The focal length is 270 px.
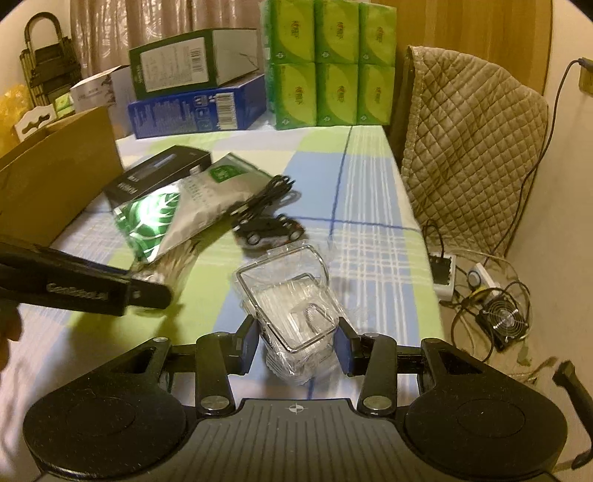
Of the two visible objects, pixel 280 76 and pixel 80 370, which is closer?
pixel 80 370

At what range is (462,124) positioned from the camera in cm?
49.1

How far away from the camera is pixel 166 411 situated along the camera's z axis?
0.163 feet

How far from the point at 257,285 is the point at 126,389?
0.099 m

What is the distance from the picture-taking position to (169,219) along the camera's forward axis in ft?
0.754

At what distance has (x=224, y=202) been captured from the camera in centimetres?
26.5

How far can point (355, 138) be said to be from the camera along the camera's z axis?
44.9 cm

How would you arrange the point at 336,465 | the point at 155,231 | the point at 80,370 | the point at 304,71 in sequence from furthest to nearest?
1. the point at 304,71
2. the point at 155,231
3. the point at 80,370
4. the point at 336,465

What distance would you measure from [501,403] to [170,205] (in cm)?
26.5

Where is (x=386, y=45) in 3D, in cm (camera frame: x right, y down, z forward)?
(17.2, -40.2, 39.3)

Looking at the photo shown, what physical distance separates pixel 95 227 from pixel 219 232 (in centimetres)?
18.6

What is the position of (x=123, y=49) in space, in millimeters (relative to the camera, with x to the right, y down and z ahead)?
(-1084, -1299, 1113)

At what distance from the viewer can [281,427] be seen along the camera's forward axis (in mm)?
50

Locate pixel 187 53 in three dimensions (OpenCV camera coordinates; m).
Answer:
(-0.200, -0.375, 0.381)

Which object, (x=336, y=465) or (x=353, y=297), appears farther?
(x=353, y=297)

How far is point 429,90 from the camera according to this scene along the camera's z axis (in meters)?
0.470

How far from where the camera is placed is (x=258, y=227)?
24.3 centimetres

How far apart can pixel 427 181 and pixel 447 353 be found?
61.9 centimetres

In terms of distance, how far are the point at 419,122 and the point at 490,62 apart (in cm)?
26.1

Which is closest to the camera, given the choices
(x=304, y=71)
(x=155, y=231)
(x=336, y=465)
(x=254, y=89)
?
(x=336, y=465)

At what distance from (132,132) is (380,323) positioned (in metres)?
0.704

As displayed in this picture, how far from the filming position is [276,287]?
14.8 cm

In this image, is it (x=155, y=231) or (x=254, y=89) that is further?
(x=254, y=89)
